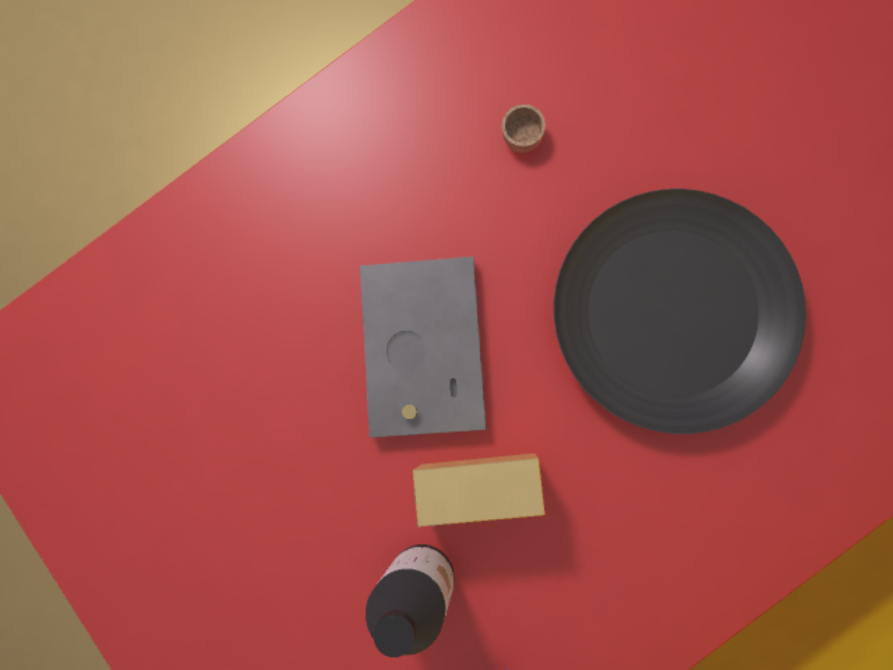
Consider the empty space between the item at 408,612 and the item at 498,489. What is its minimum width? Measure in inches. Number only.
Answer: 1.1
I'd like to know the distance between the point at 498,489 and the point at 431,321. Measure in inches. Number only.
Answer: 7.1
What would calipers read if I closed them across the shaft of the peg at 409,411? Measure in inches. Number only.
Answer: 0.5
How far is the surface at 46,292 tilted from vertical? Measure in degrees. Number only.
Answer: 90
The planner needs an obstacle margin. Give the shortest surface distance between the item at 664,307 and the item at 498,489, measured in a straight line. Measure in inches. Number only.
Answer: 3.0
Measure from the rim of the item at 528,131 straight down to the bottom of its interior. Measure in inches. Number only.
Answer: 0.8
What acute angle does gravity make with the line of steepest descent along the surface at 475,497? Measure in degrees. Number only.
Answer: 90
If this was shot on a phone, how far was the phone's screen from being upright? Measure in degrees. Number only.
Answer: 83
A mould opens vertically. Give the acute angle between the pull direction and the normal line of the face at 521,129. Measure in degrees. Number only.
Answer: 0
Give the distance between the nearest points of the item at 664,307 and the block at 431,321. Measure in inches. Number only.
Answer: 2.9
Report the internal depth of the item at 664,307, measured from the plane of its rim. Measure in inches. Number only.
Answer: 1.0
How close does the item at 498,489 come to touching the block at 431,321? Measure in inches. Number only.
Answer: 1.1
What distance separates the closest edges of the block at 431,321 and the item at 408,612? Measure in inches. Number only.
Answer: 4.3
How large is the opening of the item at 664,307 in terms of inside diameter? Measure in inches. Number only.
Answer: 9.3
